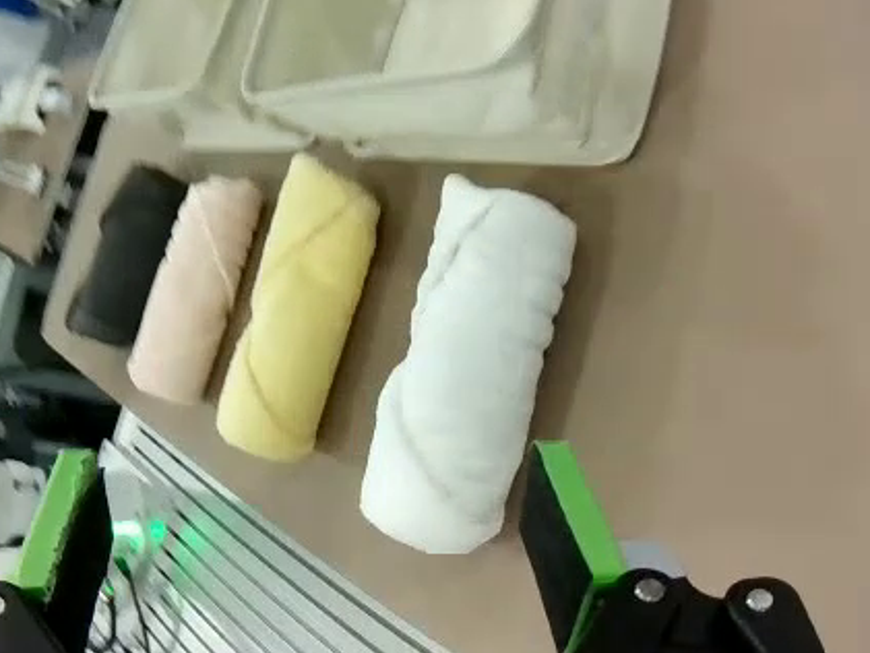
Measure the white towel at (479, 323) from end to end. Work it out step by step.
Actual size ≈ 20.2 cm
Opposite edges: (418, 549), (515, 192)
Size in the image = √((515 − 418)² + (549 − 192)²) = 370 px
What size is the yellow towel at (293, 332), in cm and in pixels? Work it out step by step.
Actual size ≈ 20.8 cm
Opposite edges: (257, 456), (340, 176)
Size in the image = √((340 − 257)² + (456 − 176)²) = 292 px
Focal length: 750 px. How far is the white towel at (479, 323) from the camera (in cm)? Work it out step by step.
Distance from the camera = focal length × actual size / size in the image = 750 × 20.2 / 370 = 40.9 cm
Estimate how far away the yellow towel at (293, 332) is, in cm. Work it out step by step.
Distance from the camera = focal length × actual size / size in the image = 750 × 20.8 / 292 = 53.4 cm
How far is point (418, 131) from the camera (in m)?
0.491
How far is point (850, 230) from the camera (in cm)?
31.3
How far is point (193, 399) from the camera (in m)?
0.684
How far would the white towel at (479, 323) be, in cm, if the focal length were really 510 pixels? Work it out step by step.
Distance from the camera = focal length × actual size / size in the image = 510 × 20.2 / 370 = 27.8 cm
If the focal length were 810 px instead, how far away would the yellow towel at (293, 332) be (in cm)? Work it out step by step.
Distance from the camera = focal length × actual size / size in the image = 810 × 20.8 / 292 = 57.7 cm
